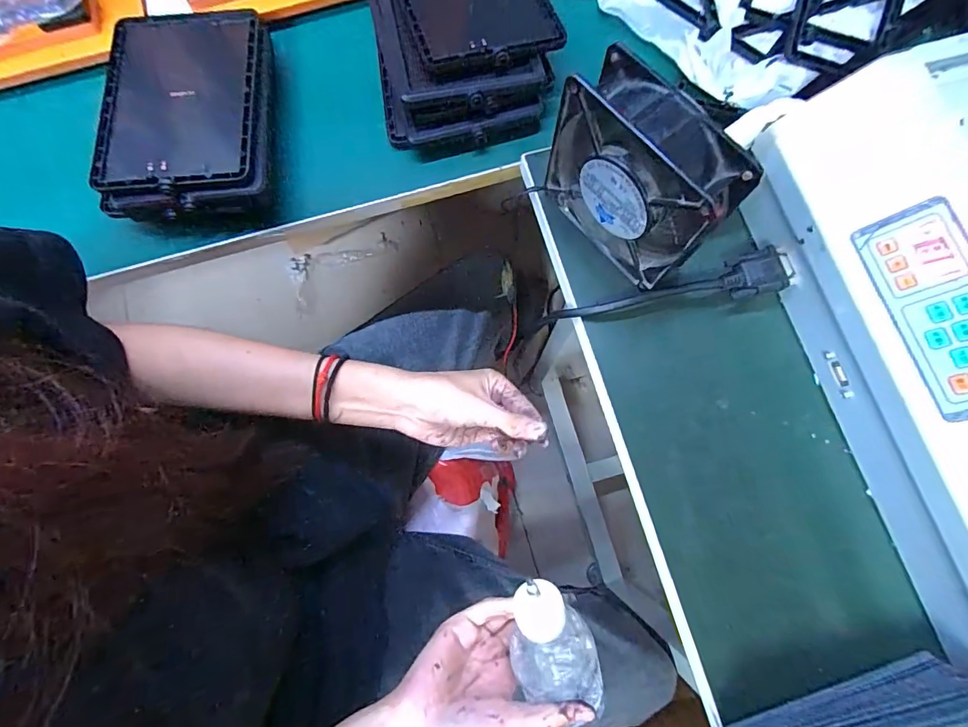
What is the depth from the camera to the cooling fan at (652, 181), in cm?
31.0
